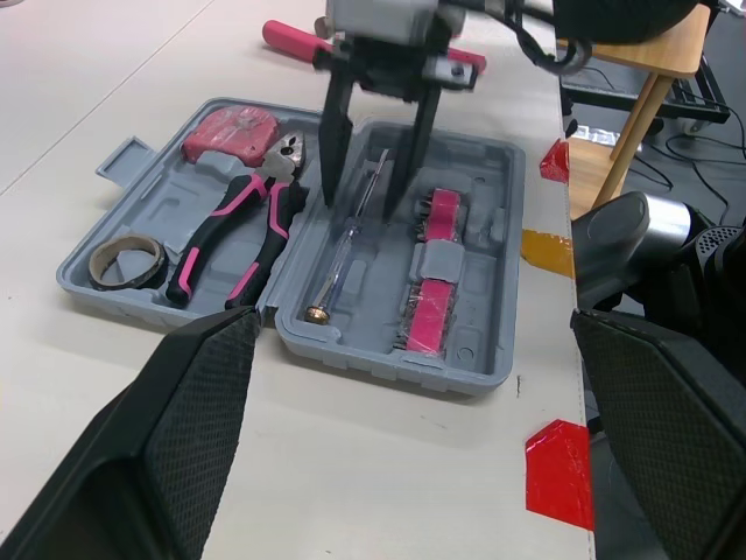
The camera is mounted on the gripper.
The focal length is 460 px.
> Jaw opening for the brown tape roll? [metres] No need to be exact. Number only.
0.04
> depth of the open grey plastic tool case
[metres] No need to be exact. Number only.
0.24
